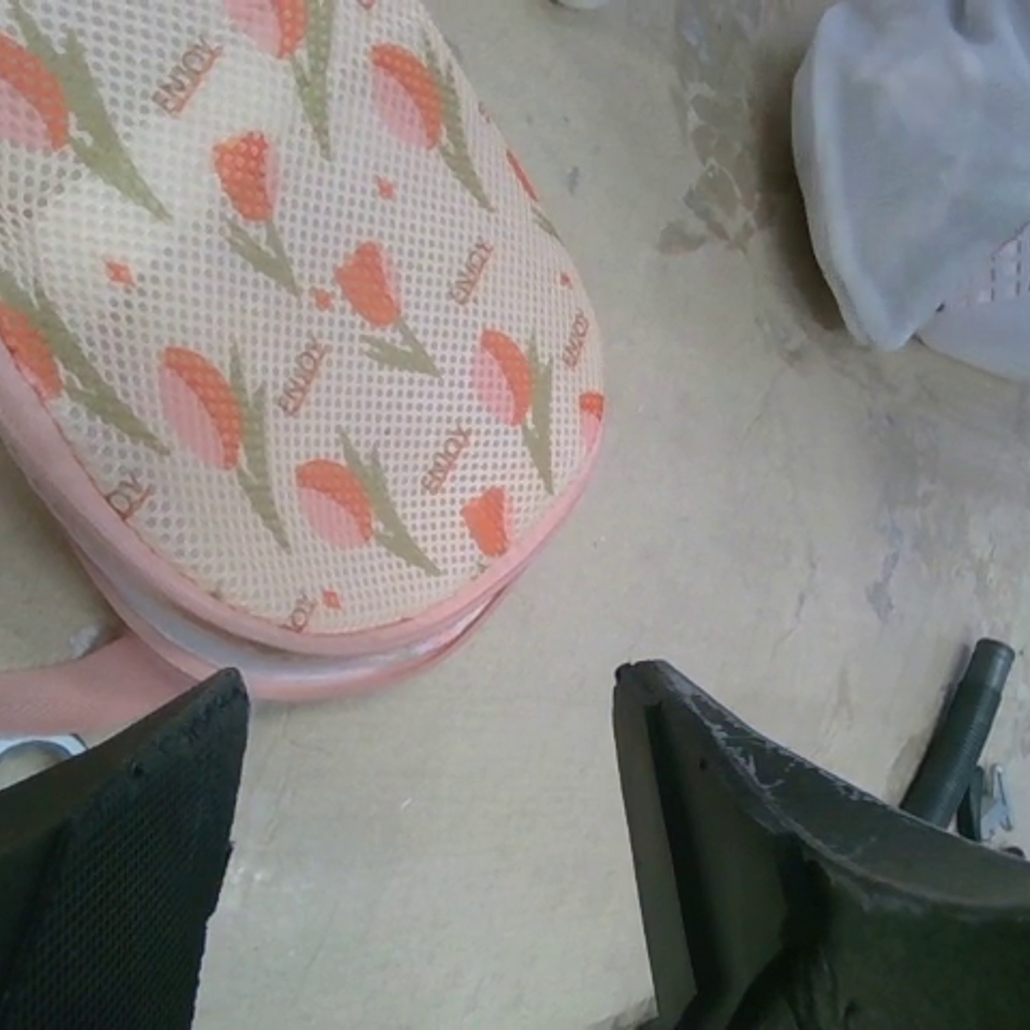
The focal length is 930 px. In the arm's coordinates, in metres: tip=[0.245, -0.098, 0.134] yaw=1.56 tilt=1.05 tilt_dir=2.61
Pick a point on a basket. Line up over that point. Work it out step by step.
Basket: pixel (1020, 322)
Where the gripper would land: (223, 636)
Error right in the picture ≈ 0.412 m
Error up in the picture ≈ 0.134 m
Picture right, in the arm's axes = (cos(yaw), sin(yaw)) = (cos(1.56), sin(1.56)) = (0.011, 1.000)
Picture up, in the arm's axes = (-sin(yaw), cos(yaw)) = (-1.000, 0.011)
Move = error right * picture right + error up * picture up = 0.412 * (0.011, 1.000) + 0.134 * (-1.000, 0.011) = (-0.129, 0.413) m
Target = tip + move = (0.245, -0.098) + (-0.129, 0.413) = (0.116, 0.315) m
Length of the move = sqrt((-0.129)^2 + 0.413^2) = 0.433 m
Already lined up (within 0.02 m)? 0.433 >= 0.02, so no
